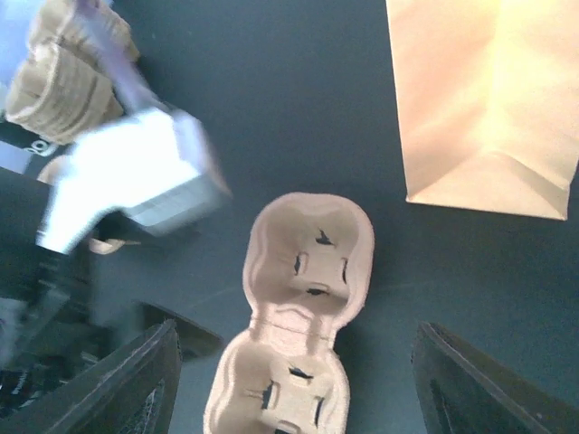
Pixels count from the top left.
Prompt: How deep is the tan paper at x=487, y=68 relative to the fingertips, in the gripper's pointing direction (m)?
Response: 0.124 metres

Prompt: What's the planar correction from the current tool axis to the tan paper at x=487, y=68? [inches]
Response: right by 3.8 inches, up by 2.5 inches

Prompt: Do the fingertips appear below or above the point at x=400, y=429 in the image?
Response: above

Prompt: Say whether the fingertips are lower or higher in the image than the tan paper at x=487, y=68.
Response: lower

